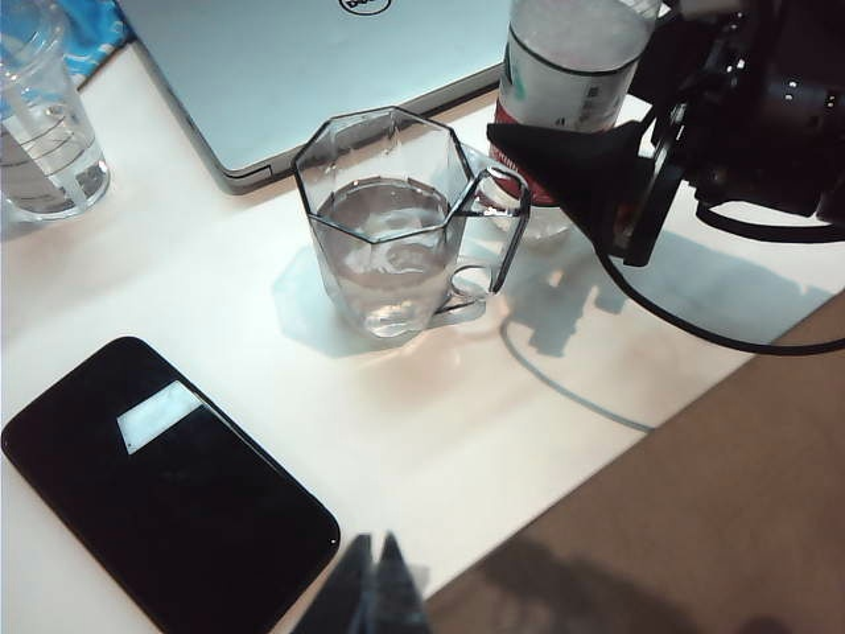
Lining the jaws up with the closed laptop requires a translation of 76 millimeters to the left and 30 millimeters up.
The off-center distance of the black phone from the gripper centerline is 121 millimeters to the left.
In the pointing direction, the distance still to close between the jaws and the black phone is 145 millimeters.
Only counting the approach direction, the closed laptop is forward of the fingertip plane by 387 millimeters.
